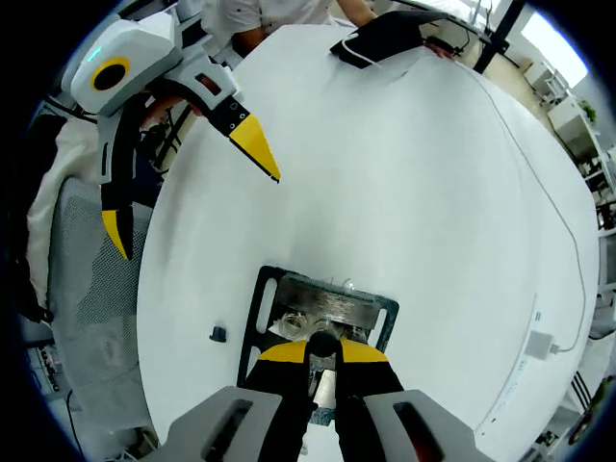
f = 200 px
The camera's distance to the spot at (368, 299) comes out to 15.1 centimetres.
Between the spot at (417, 205) and the spot at (228, 126), the lens is nearest to the spot at (228, 126).
The spot at (394, 115) sits 20.9 centimetres from the camera.
By my estimate, the spot at (245, 192) is 20.4 centimetres from the camera.
